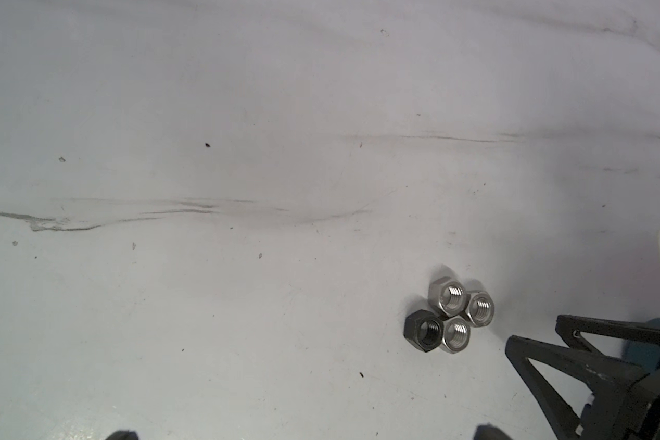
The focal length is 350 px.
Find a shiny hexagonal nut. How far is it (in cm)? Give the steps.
Position in the image: (447, 293)
Endpoints: (428, 297), (467, 297)
Size in pixels = 467 − 428 = 39 px
Physical size ≈ 2.9 cm
Depth = focal length × physical size / size in pixels = 350 × 2.9 / 39 = 26.0 cm
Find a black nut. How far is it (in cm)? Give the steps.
Position in the image: (422, 324)
Endpoints: (404, 327), (442, 334)
Size in pixels = √((442 − 404)² + (334 − 327)²) = 39 px
Physical size ≈ 2.8 cm
Depth = focal length × physical size / size in pixels = 350 × 2.8 / 39 = 25.1 cm
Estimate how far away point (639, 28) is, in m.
0.330
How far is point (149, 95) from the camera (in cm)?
19.8
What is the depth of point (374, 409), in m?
0.239
